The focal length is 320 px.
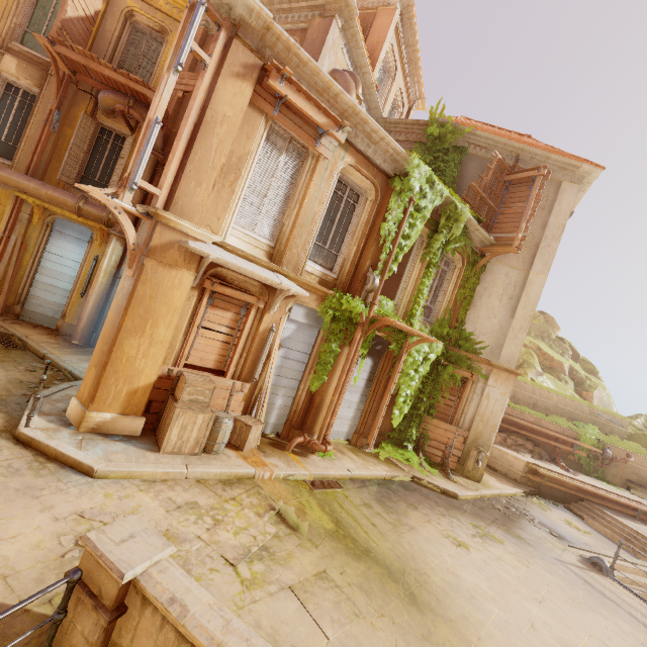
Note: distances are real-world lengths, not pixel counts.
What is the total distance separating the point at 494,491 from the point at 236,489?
10.0m

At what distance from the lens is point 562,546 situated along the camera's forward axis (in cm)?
967

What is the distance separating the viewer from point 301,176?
846 cm

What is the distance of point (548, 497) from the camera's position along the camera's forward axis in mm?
14344

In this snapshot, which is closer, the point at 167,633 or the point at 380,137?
the point at 167,633

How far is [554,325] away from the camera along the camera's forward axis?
3003cm

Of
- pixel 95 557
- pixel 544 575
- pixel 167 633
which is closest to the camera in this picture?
pixel 167 633

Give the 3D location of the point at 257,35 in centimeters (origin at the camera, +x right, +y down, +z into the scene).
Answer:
(-138, -599, 673)

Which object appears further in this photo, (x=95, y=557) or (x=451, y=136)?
(x=451, y=136)

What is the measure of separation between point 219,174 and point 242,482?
6.56 metres

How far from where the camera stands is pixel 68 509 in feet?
15.0

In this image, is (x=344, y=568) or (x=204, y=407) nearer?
(x=344, y=568)

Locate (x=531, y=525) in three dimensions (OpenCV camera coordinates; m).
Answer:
(6.70, 6.51, 10.44)

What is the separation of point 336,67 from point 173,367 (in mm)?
10833

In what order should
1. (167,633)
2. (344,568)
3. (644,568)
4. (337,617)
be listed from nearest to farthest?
(167,633) < (337,617) < (344,568) < (644,568)

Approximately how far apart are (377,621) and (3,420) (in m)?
7.28

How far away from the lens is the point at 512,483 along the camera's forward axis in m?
13.9

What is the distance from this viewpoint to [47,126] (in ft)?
35.6

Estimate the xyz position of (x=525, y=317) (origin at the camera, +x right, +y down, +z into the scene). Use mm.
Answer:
(7954, -219, 12758)

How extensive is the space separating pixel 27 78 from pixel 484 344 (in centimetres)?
1911

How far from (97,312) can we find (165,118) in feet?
24.1

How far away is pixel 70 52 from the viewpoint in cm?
985

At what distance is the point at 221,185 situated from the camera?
718 centimetres
